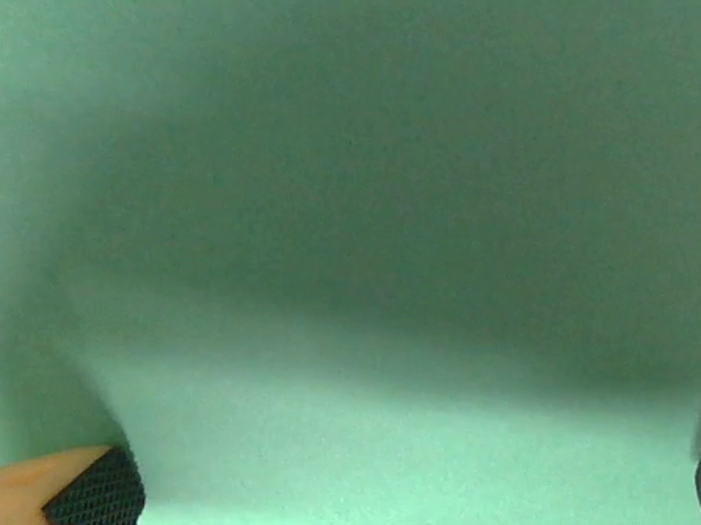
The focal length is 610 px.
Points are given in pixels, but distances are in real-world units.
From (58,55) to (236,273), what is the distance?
3.2cm

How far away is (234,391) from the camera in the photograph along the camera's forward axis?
9.1 centimetres

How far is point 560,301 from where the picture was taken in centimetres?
8.3

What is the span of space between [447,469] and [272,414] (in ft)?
0.096

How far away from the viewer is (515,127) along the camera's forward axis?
0.072 m

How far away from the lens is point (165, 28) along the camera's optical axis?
68 mm

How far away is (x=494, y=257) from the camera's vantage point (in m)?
0.080

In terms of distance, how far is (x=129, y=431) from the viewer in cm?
9.4

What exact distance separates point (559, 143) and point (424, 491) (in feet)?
0.196

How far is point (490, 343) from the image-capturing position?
8.7 centimetres

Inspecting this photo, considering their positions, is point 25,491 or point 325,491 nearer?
point 25,491

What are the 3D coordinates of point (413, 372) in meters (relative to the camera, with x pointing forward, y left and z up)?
(0.089, -0.009, -0.016)

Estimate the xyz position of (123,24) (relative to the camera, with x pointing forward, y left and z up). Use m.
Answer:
(0.068, 0.025, 0.026)

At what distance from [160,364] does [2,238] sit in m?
0.026

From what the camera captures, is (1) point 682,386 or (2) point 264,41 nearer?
(2) point 264,41

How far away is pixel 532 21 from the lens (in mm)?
66

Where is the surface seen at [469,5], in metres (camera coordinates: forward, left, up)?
(0.066, -0.013, 0.029)

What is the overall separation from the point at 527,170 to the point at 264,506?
67 mm

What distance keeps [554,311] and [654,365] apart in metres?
0.019

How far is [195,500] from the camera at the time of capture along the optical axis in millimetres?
101
